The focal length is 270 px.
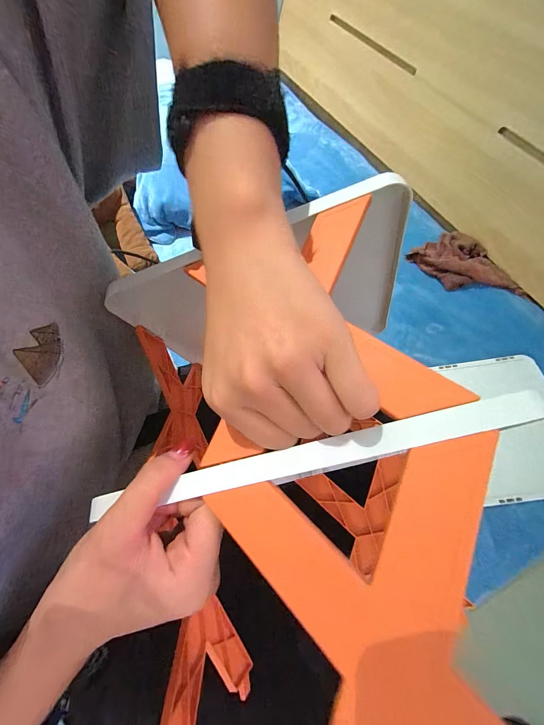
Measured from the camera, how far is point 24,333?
6.17 inches

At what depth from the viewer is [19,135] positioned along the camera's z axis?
14.0 centimetres

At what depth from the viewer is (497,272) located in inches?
22.49

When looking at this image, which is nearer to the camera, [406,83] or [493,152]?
[493,152]

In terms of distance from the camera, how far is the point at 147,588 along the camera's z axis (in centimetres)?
12.9

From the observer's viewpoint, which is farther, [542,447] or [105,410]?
[542,447]

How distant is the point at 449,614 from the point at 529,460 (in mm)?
483

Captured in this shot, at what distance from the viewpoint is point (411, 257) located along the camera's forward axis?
0.630 metres

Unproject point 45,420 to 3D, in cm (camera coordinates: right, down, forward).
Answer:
(-16.3, 4.1, 19.5)

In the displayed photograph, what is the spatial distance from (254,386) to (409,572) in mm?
98

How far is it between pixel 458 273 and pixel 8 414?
725mm

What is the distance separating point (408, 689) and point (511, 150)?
801 mm

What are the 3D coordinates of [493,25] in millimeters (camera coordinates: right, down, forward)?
(411, -630, 506)

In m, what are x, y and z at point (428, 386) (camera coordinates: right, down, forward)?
(0.076, 0.011, 0.136)

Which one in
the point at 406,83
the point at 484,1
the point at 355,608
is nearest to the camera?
the point at 355,608

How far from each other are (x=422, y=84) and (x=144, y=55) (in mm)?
770

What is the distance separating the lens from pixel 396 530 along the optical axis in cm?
12.0

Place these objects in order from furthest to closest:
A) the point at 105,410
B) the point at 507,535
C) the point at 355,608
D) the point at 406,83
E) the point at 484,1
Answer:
the point at 406,83 > the point at 484,1 > the point at 507,535 > the point at 105,410 > the point at 355,608

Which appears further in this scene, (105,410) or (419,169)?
(419,169)

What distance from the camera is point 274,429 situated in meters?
0.136

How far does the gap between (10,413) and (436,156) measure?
89.7 cm

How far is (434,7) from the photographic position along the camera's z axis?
561 mm

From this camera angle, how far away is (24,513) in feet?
0.651
